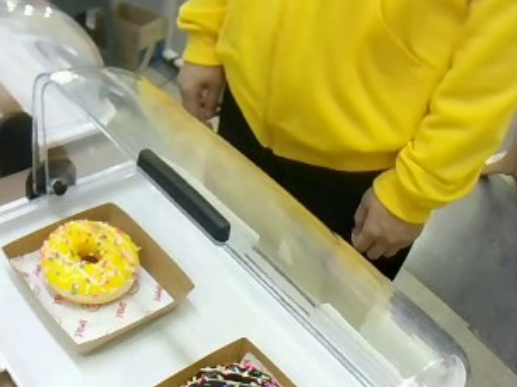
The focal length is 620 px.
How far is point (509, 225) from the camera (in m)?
1.955
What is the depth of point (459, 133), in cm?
57.0
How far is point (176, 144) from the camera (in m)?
0.474
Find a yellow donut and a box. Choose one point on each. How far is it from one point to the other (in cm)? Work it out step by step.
Yellow donut: at (87, 258), depth ≈ 58.6 cm
Box: at (87, 326), depth ≈ 55.4 cm
Offset in the image plane ≈ 6.2 cm
Depth offset = 58.6 − 55.4 = 3.2 cm
Distance = √(offset in the image plane² + depth offset²) = √(6.2² + 3.2²) = 7.0 cm
